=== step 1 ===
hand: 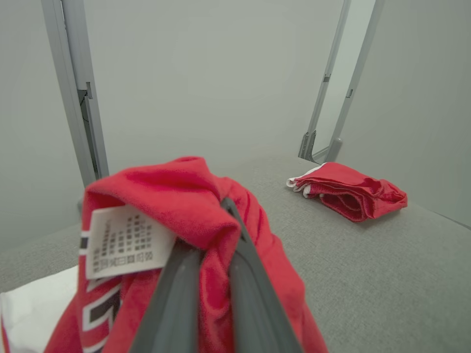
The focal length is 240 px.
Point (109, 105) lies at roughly 53.9 centimetres from the camera.
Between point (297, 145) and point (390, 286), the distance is 101.4 centimetres.
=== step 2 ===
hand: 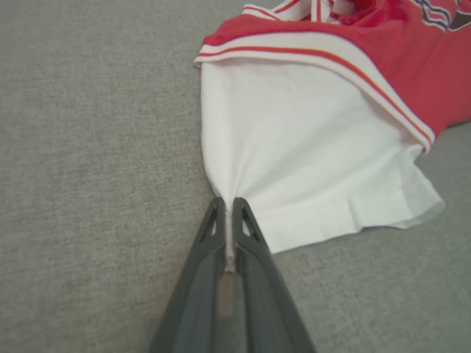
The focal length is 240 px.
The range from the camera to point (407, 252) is 11.5 centimetres.
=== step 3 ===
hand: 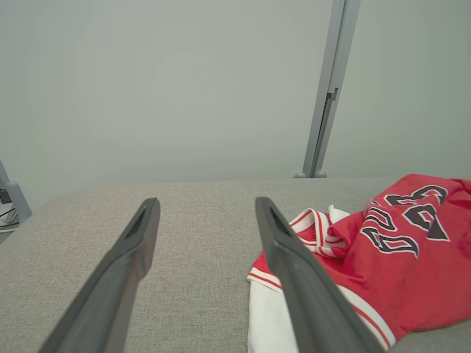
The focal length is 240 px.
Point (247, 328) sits 21.5 centimetres from the camera.
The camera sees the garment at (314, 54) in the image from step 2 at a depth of 13.9 centimetres.
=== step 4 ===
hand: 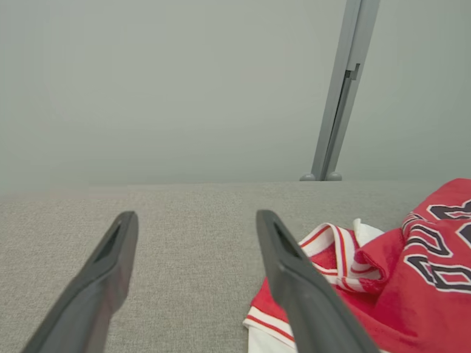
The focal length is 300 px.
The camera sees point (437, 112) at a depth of 76.6 centimetres.
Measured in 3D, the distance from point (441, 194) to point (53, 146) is 73.2 centimetres.
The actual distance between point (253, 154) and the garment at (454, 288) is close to 55.1 centimetres.
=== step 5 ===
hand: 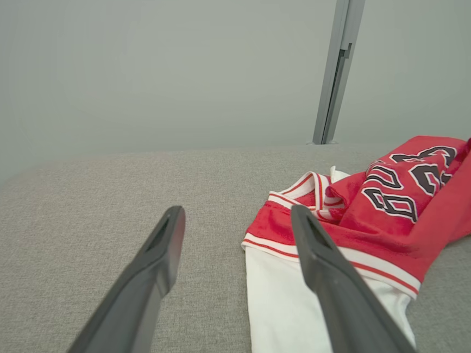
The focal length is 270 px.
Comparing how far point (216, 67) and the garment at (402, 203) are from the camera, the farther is point (216, 67).
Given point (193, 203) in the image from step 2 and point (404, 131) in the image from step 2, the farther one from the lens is point (404, 131) in the image from step 2.
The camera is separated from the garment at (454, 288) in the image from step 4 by 22.6 centimetres.
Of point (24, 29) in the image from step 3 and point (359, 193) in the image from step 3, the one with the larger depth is point (24, 29) in the image from step 3.
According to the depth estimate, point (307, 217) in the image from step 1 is 38.3 centimetres from the camera.
